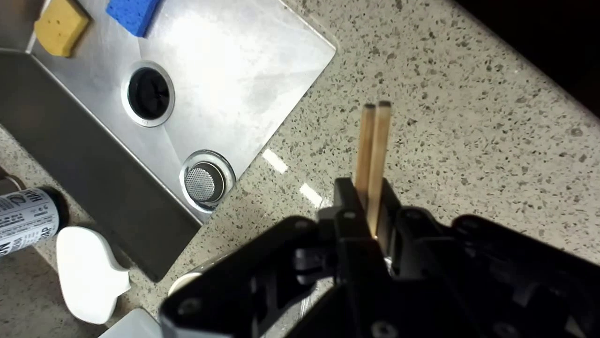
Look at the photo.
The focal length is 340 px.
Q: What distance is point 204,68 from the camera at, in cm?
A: approximately 55.8 cm
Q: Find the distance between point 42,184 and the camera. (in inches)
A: approximately 19.6 in
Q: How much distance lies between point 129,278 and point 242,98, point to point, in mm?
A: approximately 309 mm
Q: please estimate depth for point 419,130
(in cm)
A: approximately 32.3 cm
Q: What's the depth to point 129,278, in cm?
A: approximately 47.8 cm
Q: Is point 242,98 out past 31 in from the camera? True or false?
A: false
